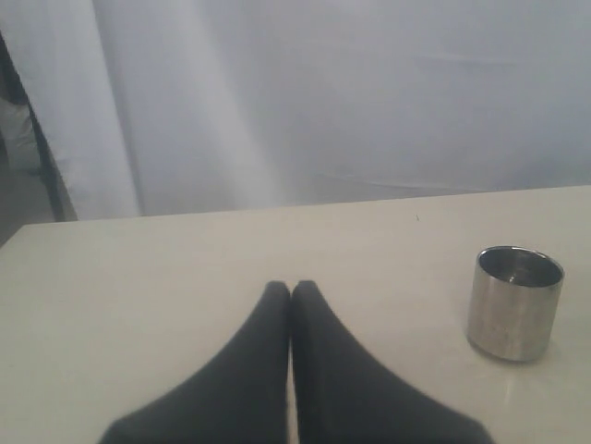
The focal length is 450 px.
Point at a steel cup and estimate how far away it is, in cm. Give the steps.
Position in the image: (514, 300)
Edges: (499, 358), (524, 249)
Size in the image = √((524 − 499)² + (358 − 249)²) = 112 px
Real size ≈ 10.8 cm
Distance from the camera = focal length × real size ÷ size in the image = 450 × 10.8 ÷ 112 = 43.4 cm
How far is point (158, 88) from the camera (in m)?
0.799
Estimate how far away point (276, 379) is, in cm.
7.3
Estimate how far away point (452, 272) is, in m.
0.584
